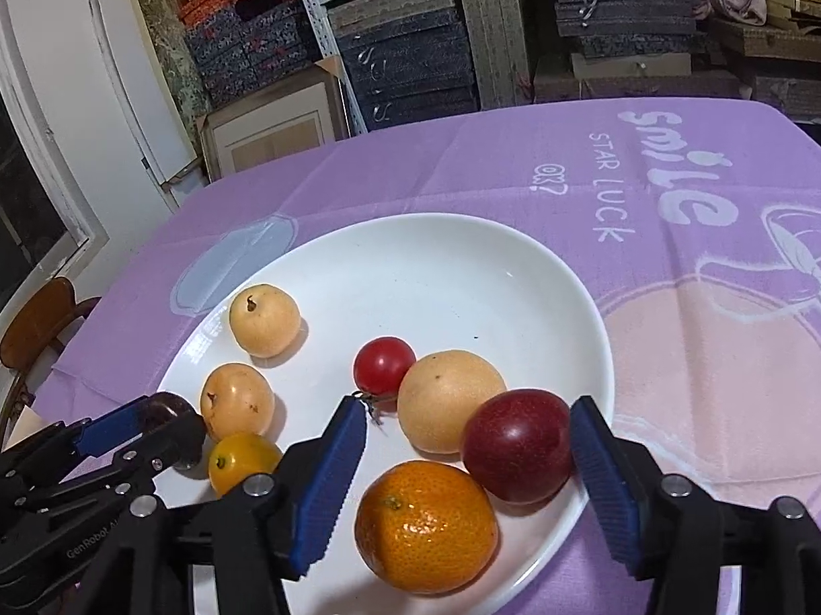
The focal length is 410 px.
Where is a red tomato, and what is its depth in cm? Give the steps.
Pixel: (383, 365)
Edge pixels: (366, 392), (397, 337)
Span in the image = √((397 - 366)² + (392 - 337)²) = 63 px
Actual span ≈ 3.0 cm
Depth = focal length × actual span / span in the image = 410 × 3.0 / 63 = 19.5 cm
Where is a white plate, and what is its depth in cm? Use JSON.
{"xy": [473, 269], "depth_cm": 23.8}
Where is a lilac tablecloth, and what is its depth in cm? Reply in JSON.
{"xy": [775, 397], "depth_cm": 15.4}
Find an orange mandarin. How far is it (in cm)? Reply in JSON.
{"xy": [425, 525], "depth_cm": 11.1}
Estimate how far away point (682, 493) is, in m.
0.06
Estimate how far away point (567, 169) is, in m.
0.34
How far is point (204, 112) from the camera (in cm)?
127.6
